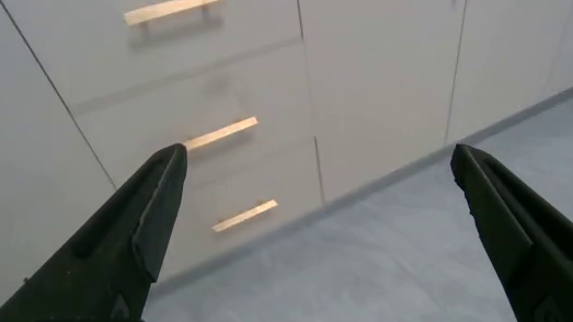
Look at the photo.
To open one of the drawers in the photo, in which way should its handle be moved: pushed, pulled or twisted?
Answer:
Pulled
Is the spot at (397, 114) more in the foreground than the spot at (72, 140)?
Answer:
no
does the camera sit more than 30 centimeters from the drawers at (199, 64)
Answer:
yes
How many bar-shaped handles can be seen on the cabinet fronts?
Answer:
There are three bar-shaped handles in view.
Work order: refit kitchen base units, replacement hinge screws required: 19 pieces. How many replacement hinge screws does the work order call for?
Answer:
The work order calls for 19 pieces.
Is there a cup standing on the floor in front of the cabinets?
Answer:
No, there is no cup.
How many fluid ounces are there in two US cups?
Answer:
Two US cups hold 16 fluid ounces.
